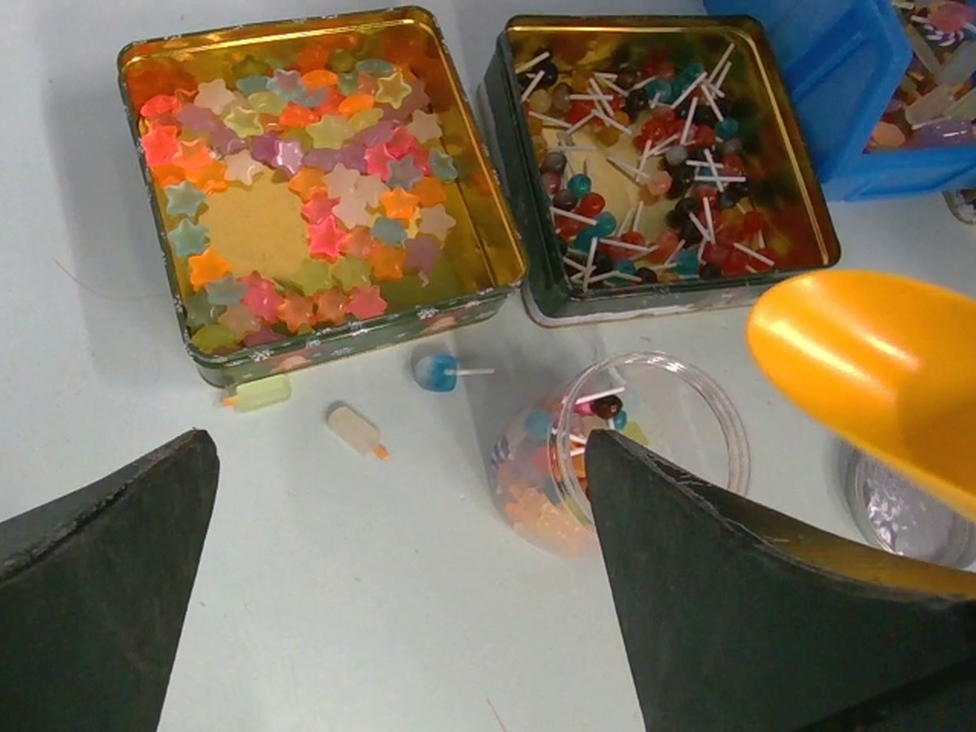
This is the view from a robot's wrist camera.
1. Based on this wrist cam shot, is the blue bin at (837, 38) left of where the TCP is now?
No.
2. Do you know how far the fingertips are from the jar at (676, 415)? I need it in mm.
279 millimeters.
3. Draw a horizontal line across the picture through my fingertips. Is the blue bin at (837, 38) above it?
Yes.
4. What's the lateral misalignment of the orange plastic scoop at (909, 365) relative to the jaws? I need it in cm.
Right: 16.2 centimeters.
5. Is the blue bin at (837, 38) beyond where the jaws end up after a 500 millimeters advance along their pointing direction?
No.
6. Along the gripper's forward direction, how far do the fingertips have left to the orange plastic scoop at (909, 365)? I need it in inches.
1.9 inches.
